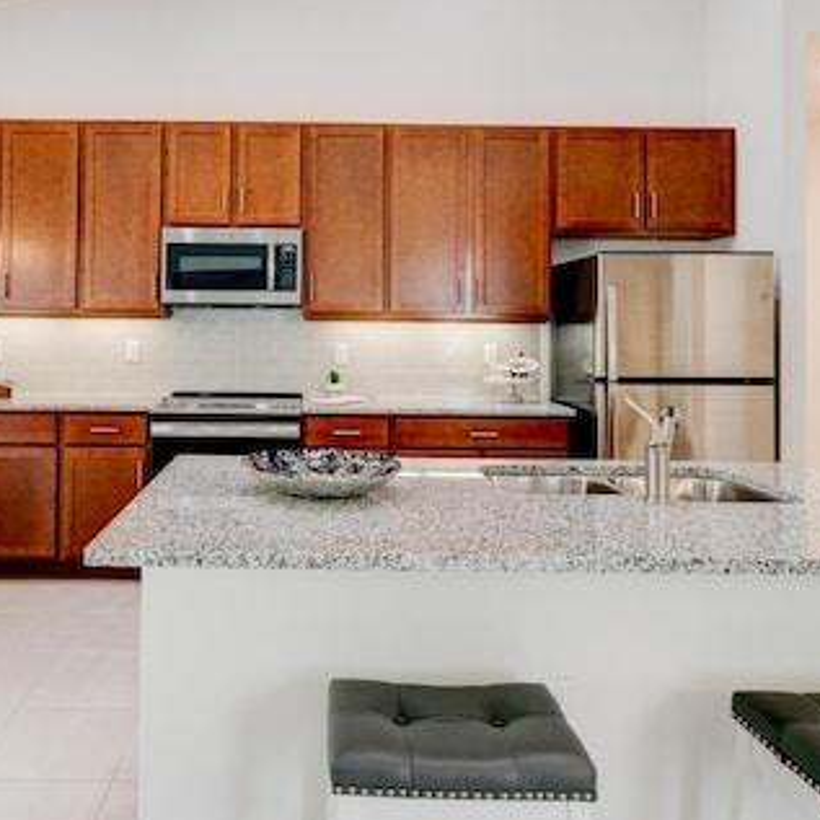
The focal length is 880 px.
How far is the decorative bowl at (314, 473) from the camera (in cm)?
207.4
